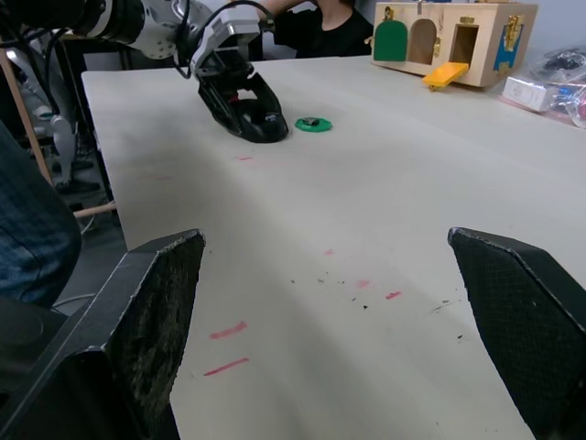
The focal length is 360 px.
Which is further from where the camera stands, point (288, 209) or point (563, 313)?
point (288, 209)

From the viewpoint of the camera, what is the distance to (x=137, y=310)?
62 millimetres

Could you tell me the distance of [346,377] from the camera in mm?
169

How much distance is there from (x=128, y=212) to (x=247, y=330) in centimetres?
16.2

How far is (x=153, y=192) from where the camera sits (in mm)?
319

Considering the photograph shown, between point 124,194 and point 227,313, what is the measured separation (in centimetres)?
17.8

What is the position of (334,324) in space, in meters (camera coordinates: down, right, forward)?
(0.058, 0.024, 0.197)

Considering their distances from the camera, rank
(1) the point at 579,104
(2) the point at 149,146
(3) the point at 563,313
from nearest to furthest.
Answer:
1. (3) the point at 563,313
2. (2) the point at 149,146
3. (1) the point at 579,104

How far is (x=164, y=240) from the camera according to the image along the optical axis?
0.275 ft

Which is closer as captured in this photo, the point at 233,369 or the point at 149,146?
the point at 233,369

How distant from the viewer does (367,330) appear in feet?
0.64

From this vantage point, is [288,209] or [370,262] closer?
[370,262]

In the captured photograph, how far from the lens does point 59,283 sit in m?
0.67

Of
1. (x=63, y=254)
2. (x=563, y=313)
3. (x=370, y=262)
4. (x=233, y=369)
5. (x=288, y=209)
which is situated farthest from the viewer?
(x=63, y=254)

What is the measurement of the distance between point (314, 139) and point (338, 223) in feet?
0.60

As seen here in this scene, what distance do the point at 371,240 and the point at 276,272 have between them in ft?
0.25

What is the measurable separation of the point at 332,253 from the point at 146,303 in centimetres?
19.2

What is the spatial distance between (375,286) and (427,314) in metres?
0.03

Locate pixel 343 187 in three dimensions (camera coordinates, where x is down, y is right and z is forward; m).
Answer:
(-0.029, 0.049, 0.331)

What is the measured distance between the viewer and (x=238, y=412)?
15.4 cm

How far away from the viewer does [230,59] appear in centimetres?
42.3

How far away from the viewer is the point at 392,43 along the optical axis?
77.6cm

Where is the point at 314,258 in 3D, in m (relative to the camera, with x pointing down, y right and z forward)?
(0.027, 0.016, 0.244)
